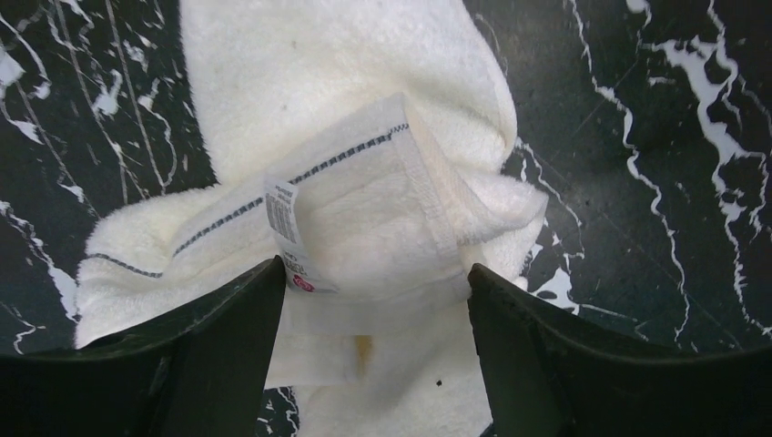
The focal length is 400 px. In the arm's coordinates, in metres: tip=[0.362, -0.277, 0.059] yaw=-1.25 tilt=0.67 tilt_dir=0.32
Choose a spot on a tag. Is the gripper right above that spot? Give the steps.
Tag: pixel (304, 278)
Spot straight below the gripper: (373, 271)
Offset right in the image ≈ -0.025 m
Offset up in the image ≈ -0.001 m
Image right, in the arm's axes = (cos(yaw), sin(yaw)) = (cos(-1.25), sin(-1.25)) = (0.315, -0.949)
Image up, in the arm's axes = (-sin(yaw), cos(yaw)) = (0.949, 0.315)
Move = offset right * image right + offset up * image up = -0.025 * (0.315, -0.949) + (-0.001) * (0.949, 0.315) = (-0.009, 0.023) m
New position = tip + move = (0.362, -0.277) + (-0.009, 0.023) = (0.353, -0.254) m
Length of the move = sqrt((-0.009)^2 + 0.023^2) = 0.025 m
Lined up (within 0.02 m)? 0.025 >= 0.02, so no
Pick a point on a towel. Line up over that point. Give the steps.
Towel: pixel (350, 86)
Spot straight below the gripper: (373, 271)
Offset right in the image ≈ -0.010 m
Offset up in the image ≈ 0.070 m
Image right, in the arm's axes = (cos(yaw), sin(yaw)) = (cos(-1.25), sin(-1.25)) = (0.315, -0.949)
Image up, in the arm's axes = (-sin(yaw), cos(yaw)) = (0.949, 0.315)
Move = offset right * image right + offset up * image up = -0.010 * (0.315, -0.949) + 0.070 * (0.949, 0.315) = (0.063, 0.032) m
New position = tip + move = (0.362, -0.277) + (0.063, 0.032) = (0.425, -0.245) m
Length of the move = sqrt(0.063^2 + 0.032^2) = 0.071 m
Already lined up (within 0.02 m)? 0.071 >= 0.02, so no
